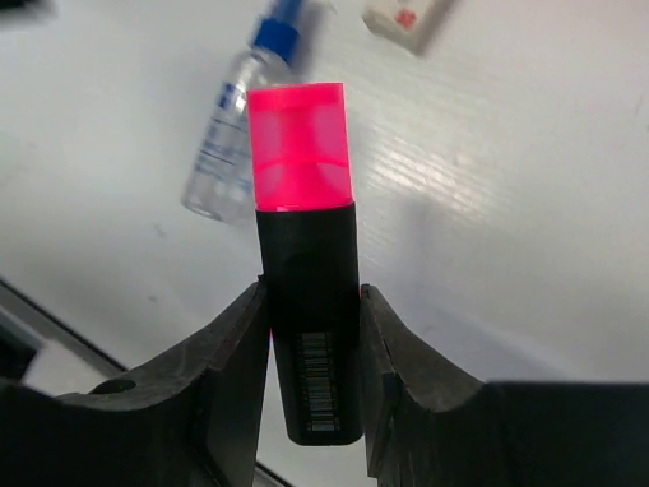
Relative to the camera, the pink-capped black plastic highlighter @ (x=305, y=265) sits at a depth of 13.0 cm.
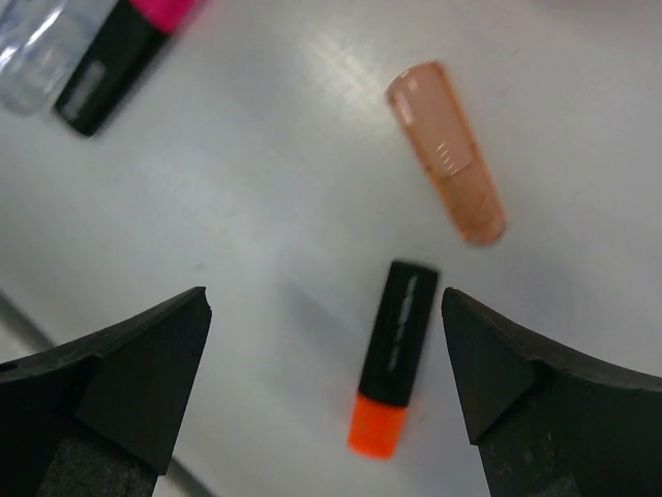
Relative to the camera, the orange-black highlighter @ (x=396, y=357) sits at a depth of 20.1 cm.
